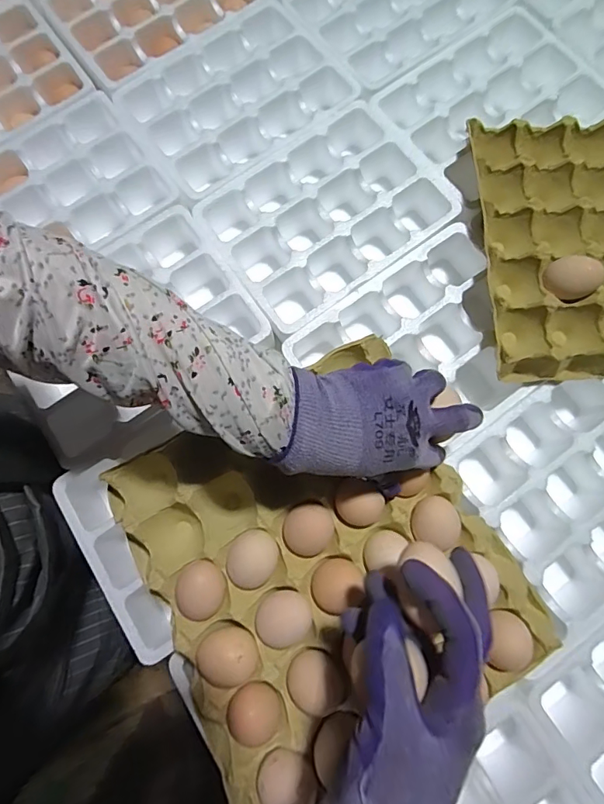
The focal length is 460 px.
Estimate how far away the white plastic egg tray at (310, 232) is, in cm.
54.2
